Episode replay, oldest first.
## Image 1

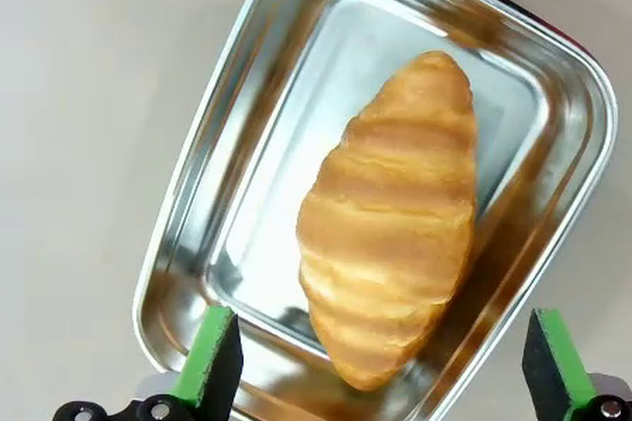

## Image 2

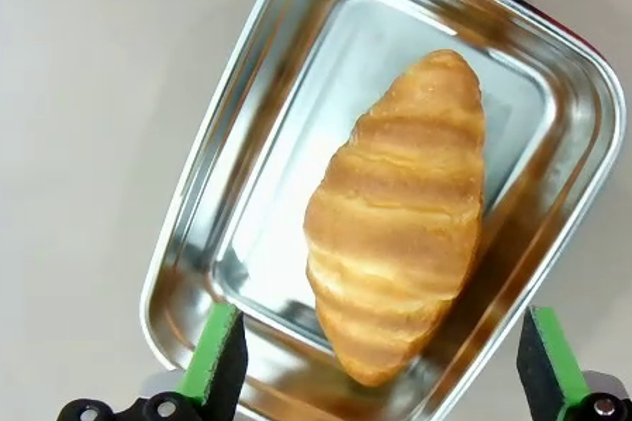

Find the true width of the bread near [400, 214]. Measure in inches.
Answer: Looks like 2.6 inches.
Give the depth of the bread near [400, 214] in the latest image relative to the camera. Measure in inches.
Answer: I'd say 7.0 inches.
